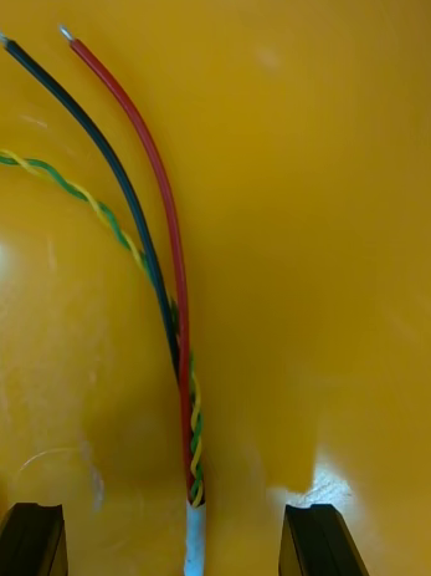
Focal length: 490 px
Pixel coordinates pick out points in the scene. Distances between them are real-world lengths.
Q1. How long would a straight line from the spot at pixel (168,154) to the spot at pixel (6,432) be? Reply in plain English.
A1. I'd say 0.073 metres.

Q2. Is the camera closer to the spot at pixel (159,407) than to the spot at pixel (287,64)? (yes/no)
A2. no

Q3. Is the spot at pixel (6,432) or the spot at pixel (168,154) the nearer one? Reply in plain English.
A3. That's the spot at pixel (168,154).

Q4. Estimate how far from the lens the spot at pixel (234,147) is. Reply in plain English.
A4. The camera is 0.087 metres from the spot at pixel (234,147).

Q5. need distance the spot at pixel (159,407) to the spot at pixel (234,147)
Reply in plain English.
A5. Looks like 0.057 metres.

Q6. Now find how far the spot at pixel (287,64) is from the spot at pixel (257,139). Reply in plain English.
A6. I'd say 0.013 metres.

